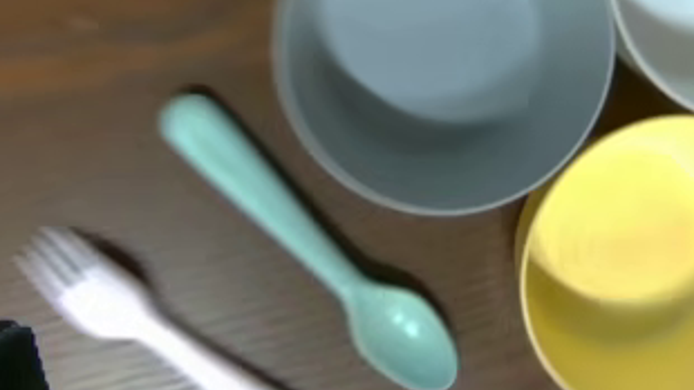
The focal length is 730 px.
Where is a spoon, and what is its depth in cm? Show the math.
Location: (397, 328)
Endpoints: (169, 103), (449, 384)
Apparent size = sqrt((449 - 169)^2 + (384 - 103)^2) = 397 px
Physical size ≈ 16.0 cm
Depth = focal length * physical size / apparent size = 730 * 16.0 / 397 = 29.4 cm
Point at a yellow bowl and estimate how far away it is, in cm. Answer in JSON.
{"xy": [666, 240], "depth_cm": 31.2}
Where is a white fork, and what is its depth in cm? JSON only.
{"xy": [99, 296], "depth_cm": 28.0}
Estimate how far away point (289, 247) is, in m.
0.290
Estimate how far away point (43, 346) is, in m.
0.289
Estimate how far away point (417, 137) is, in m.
0.294
